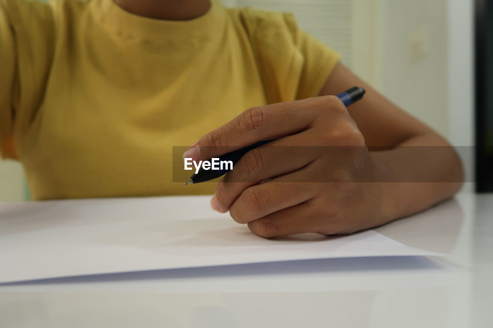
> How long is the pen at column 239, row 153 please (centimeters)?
13.5 cm
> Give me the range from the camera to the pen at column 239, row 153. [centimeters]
31.2 cm
